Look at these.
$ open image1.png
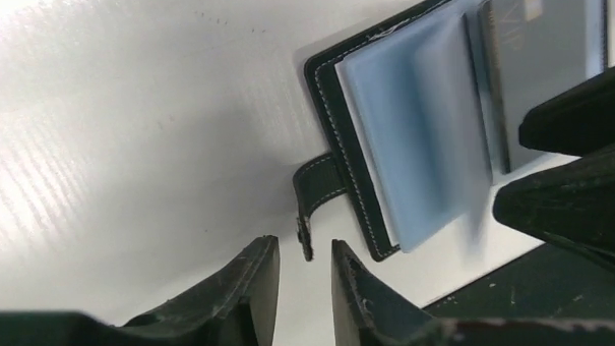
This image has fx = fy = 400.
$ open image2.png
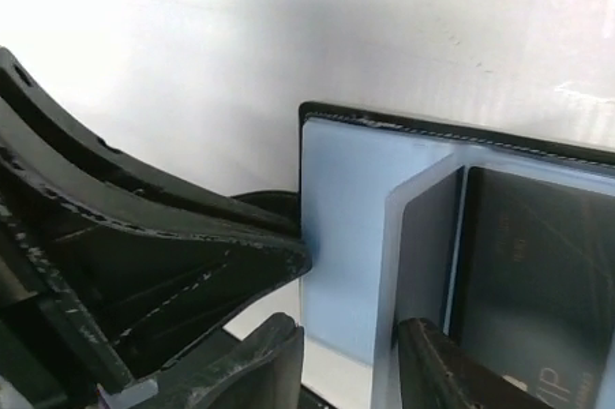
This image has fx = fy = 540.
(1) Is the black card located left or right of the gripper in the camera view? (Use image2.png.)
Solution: right
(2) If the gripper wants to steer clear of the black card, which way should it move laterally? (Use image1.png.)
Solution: left
